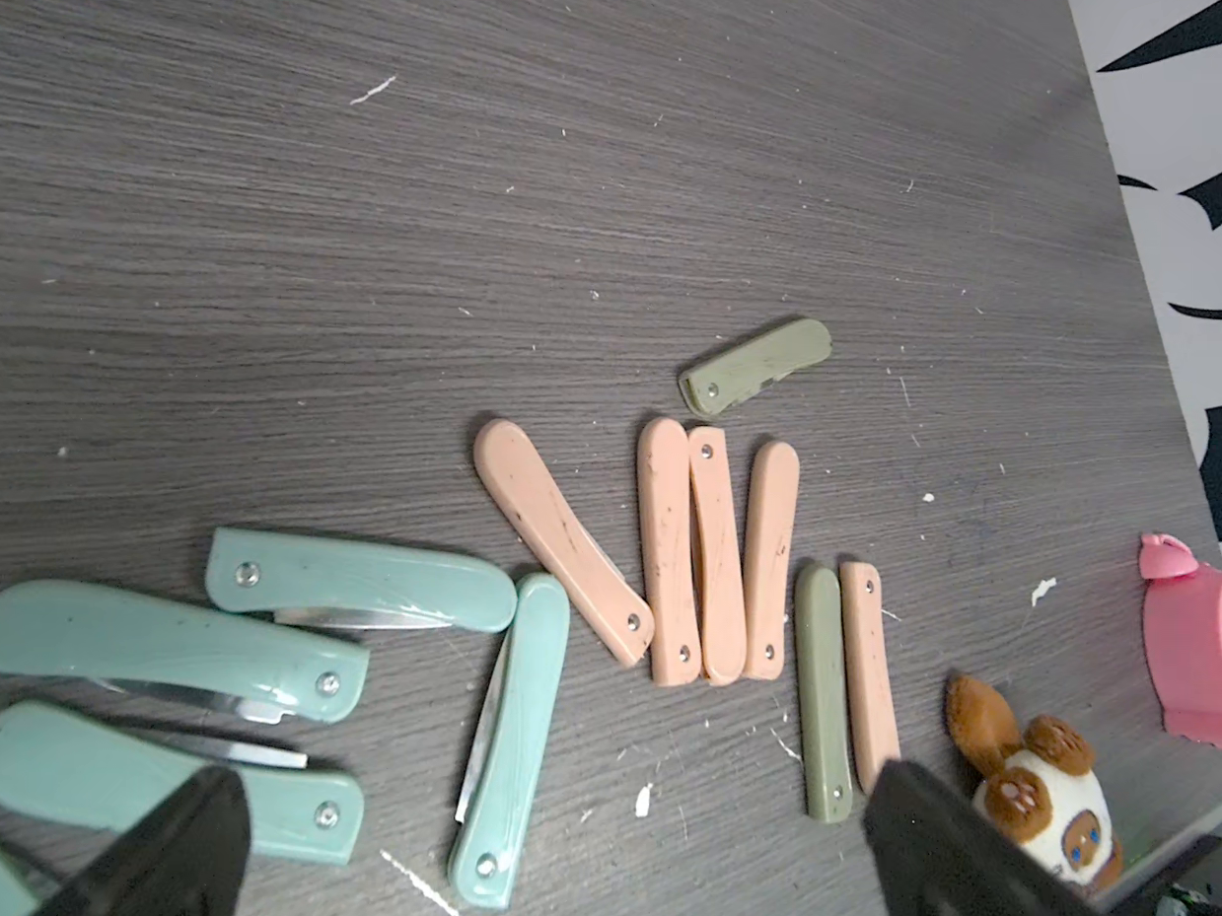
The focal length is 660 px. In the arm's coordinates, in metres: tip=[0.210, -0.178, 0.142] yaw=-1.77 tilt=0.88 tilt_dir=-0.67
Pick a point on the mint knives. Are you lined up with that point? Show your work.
Mint knives: pixel (166, 646)
Spot straight below the gripper: (348, 720)
Offset right in the picture ≈ -0.051 m
Offset up in the picture ≈ 0.019 m
Picture right, in the arm's axes = (cos(yaw), sin(yaw)) = (cos(-1.77), sin(-1.77)) = (-0.198, -0.980)
Picture up, in the arm's axes = (-sin(yaw), cos(yaw)) = (0.980, -0.198)
Move = offset right × picture right + offset up × picture up = -0.051 × (-0.198, -0.980) + 0.019 × (0.980, -0.198) = (0.029, 0.046) m
Target = tip + move = (0.210, -0.178) + (0.029, 0.046) = (0.239, -0.132) m
Distance to move = √(0.029² + 0.046²) = 0.054 m
Lined up (within 0.02 m)? 0.054 ≥ 0.02, so no
